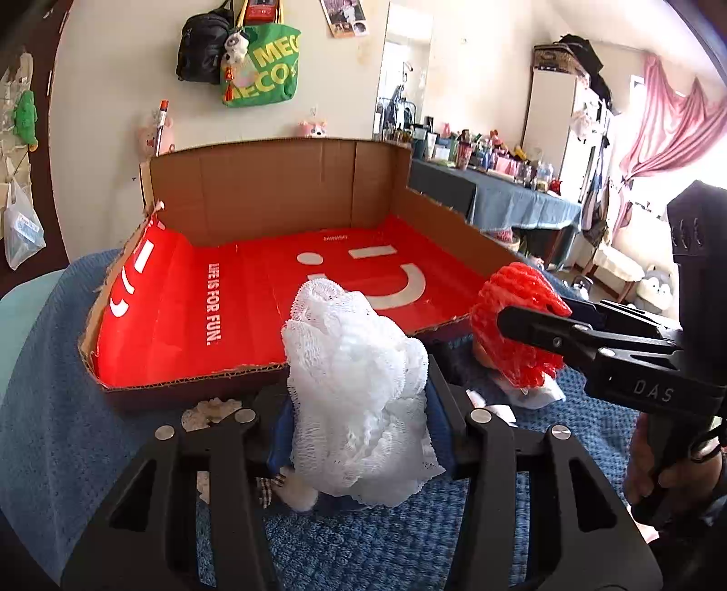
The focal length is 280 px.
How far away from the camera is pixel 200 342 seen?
0.201m

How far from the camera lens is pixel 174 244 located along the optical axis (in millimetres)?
288

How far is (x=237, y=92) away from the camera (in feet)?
2.707

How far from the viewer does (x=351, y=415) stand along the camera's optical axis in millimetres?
75

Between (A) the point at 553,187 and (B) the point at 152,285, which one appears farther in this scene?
(A) the point at 553,187

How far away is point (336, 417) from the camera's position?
0.077 meters

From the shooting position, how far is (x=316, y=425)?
82 mm

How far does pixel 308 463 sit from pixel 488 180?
130.8 centimetres

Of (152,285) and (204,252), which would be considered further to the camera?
(204,252)

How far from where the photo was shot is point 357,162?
1.209 feet

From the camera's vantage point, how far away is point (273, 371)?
5.87 inches

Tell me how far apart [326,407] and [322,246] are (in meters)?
0.310

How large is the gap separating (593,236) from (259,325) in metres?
2.597

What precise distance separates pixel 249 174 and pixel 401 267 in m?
0.228

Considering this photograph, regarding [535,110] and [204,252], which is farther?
[535,110]

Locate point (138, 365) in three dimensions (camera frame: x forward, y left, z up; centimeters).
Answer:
(15.0, 16.0, -5.4)

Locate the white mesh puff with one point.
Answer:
[355, 387]

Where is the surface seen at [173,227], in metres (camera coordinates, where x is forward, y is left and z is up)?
(0.303, 0.246, 0.083)
